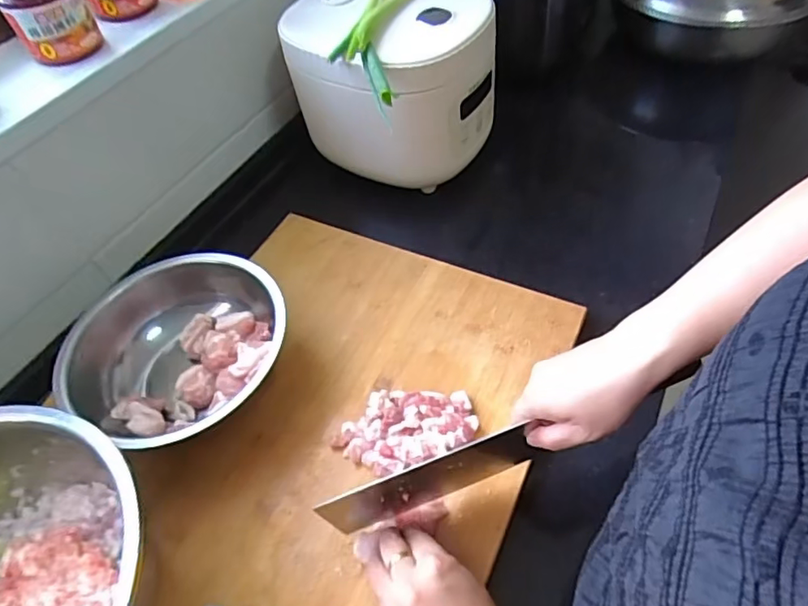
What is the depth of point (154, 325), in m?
0.500
